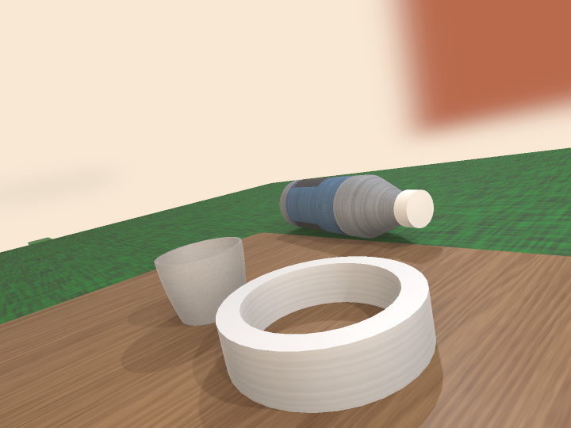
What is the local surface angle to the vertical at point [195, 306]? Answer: 12 degrees
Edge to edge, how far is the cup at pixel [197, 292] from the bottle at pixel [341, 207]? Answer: 11.0cm
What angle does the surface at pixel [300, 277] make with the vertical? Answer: 0 degrees
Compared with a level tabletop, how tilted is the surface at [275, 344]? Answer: 0 degrees
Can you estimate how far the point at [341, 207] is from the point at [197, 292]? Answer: 15.7cm
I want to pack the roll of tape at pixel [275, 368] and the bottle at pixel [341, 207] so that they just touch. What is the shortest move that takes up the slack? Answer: 8.0cm
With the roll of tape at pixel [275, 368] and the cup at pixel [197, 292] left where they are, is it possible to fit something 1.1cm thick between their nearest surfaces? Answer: Yes
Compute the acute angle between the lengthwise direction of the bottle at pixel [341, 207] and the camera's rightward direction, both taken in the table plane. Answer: 62 degrees
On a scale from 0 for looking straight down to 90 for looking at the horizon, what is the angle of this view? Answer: 81 degrees
